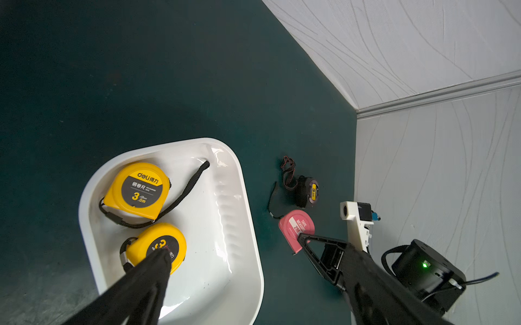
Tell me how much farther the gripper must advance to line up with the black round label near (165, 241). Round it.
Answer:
~3 inches
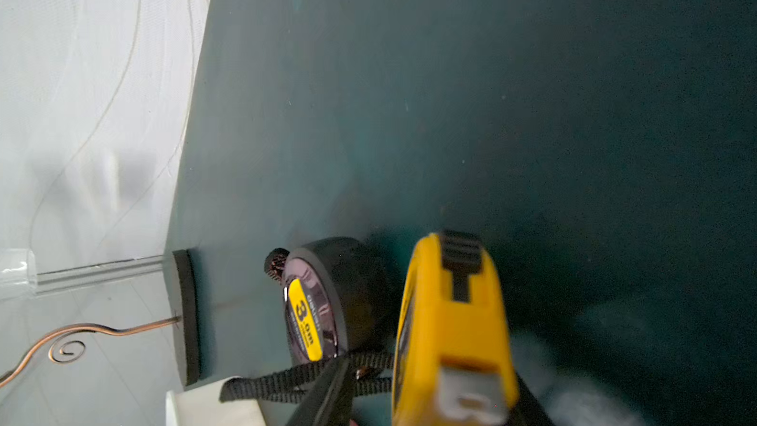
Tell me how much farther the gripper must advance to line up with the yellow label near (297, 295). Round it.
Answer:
~2 inches
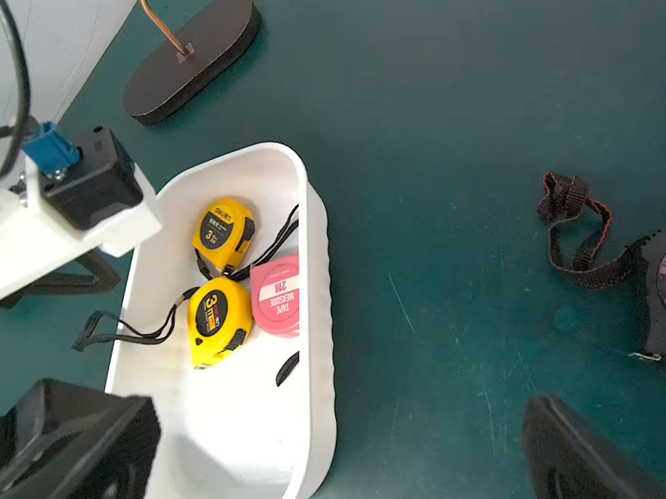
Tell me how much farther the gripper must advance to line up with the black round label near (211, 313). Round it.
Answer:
~8 inches
